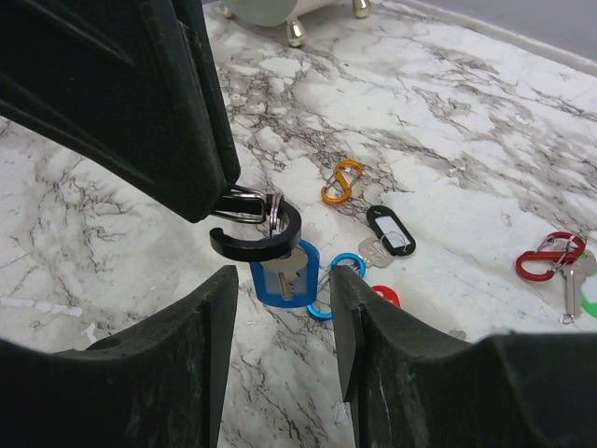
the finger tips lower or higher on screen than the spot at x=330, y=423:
higher
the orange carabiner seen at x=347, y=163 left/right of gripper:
right
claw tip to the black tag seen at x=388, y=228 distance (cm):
13.5
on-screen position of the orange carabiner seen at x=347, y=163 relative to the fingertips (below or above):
above
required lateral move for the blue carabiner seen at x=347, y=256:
right
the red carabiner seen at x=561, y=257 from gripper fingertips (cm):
19.1
